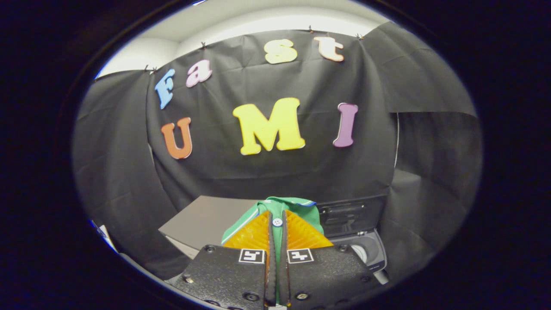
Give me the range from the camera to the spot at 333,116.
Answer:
Approximately 69.7 cm.
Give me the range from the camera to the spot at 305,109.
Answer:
Approximately 68.2 cm.
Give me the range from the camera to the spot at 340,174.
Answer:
Approximately 80.6 cm.
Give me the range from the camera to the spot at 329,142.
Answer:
Approximately 74.4 cm.
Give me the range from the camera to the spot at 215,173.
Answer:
Approximately 81.2 cm.
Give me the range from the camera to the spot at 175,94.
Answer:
Approximately 65.6 cm.
